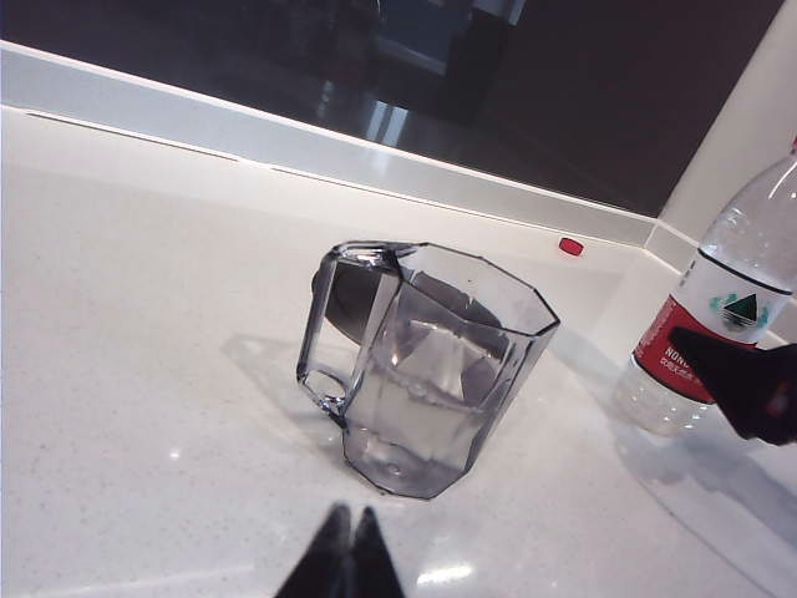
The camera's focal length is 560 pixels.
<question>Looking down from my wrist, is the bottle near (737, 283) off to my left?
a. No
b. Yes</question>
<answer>a. No</answer>
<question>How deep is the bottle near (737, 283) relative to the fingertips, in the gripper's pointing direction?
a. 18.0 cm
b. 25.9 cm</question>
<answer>b. 25.9 cm</answer>
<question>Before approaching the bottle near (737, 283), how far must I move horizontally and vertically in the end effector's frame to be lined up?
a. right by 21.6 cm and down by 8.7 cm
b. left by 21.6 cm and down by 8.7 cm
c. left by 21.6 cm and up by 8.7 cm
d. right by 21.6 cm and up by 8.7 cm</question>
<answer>a. right by 21.6 cm and down by 8.7 cm</answer>
